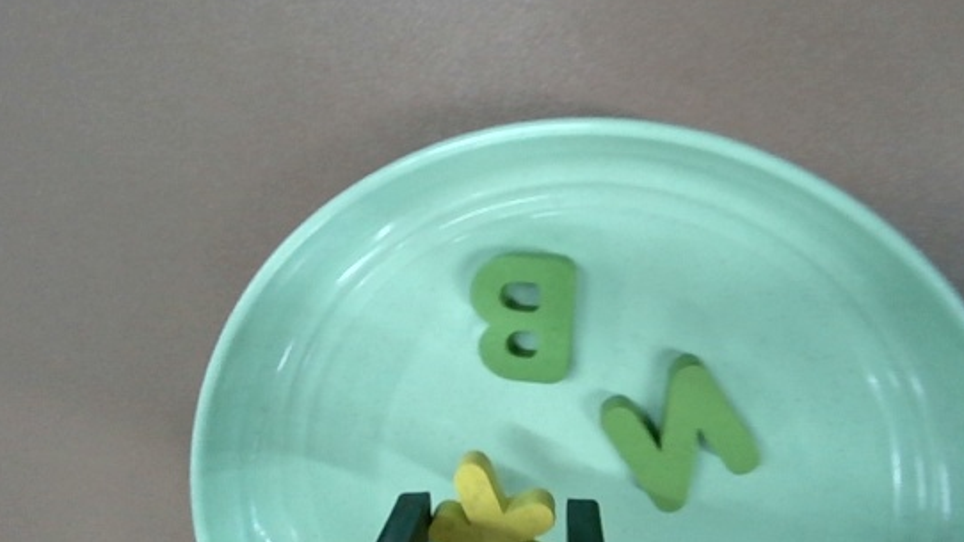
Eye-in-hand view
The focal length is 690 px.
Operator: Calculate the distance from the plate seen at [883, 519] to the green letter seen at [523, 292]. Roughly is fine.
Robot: Roughly 107 mm in a straight line.
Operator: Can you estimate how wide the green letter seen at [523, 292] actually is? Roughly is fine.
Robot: Roughly 22 mm.
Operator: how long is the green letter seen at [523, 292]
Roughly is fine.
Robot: Estimated 31 mm.
